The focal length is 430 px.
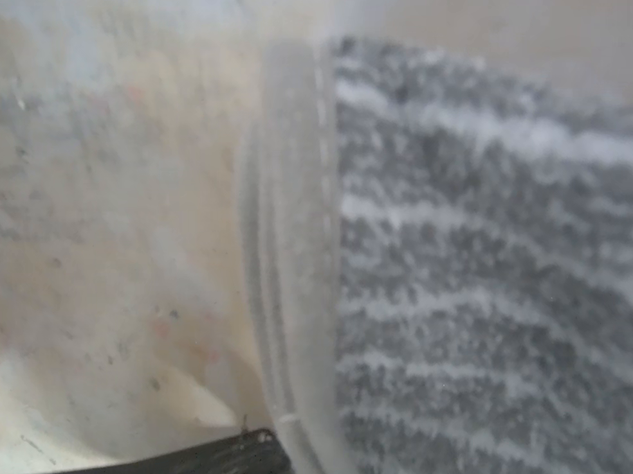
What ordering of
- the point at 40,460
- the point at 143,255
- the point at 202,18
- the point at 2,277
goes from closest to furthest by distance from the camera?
the point at 202,18, the point at 143,255, the point at 2,277, the point at 40,460

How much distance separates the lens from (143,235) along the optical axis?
11.3 centimetres

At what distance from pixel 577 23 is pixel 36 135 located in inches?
4.64

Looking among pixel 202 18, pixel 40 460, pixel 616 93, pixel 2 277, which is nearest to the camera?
pixel 616 93

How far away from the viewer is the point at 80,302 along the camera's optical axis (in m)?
0.131

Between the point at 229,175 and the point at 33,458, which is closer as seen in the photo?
the point at 229,175

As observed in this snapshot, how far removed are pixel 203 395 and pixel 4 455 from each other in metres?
0.116

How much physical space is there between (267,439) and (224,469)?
0.75 inches

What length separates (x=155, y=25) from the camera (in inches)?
3.63

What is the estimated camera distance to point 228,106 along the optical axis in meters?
0.092

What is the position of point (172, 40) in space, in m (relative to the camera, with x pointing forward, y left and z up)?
(0.092, 0.028, 0.035)

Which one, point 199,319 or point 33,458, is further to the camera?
point 33,458

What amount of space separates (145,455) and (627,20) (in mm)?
166

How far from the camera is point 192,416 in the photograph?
131 mm

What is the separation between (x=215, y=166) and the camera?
0.321 ft

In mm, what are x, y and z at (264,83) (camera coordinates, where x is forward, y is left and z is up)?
(87, 10, 27)

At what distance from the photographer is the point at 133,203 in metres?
0.110

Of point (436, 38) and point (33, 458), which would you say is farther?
point (33, 458)

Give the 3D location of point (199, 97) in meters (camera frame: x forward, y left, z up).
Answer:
(0.094, 0.023, 0.026)

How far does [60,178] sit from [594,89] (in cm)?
11.8

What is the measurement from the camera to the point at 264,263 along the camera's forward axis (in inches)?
4.00

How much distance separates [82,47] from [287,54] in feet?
0.157

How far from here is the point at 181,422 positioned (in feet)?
0.439
